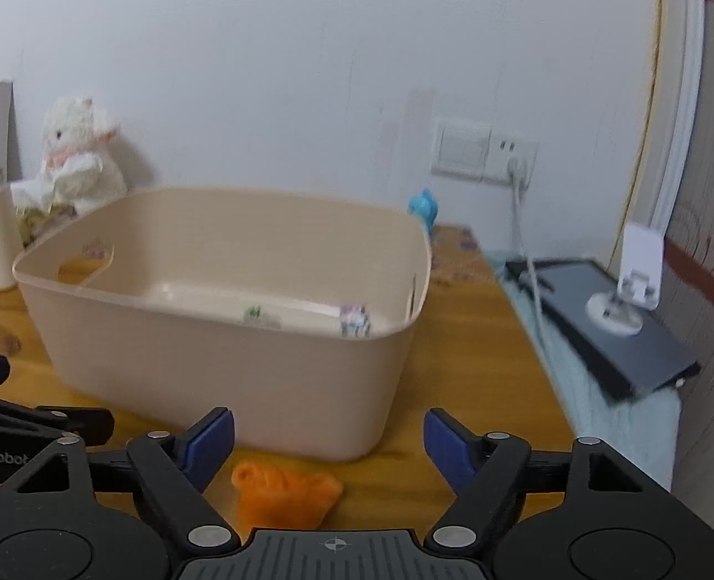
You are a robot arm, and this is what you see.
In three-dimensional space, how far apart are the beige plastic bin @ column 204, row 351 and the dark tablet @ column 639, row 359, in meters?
0.545m.
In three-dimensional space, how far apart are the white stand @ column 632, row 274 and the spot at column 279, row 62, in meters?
0.597m.
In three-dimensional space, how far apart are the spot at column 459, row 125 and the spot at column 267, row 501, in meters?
0.598m.
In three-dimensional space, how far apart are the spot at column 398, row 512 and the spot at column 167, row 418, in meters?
0.171m.
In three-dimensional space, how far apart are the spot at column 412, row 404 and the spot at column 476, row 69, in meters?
0.524m.
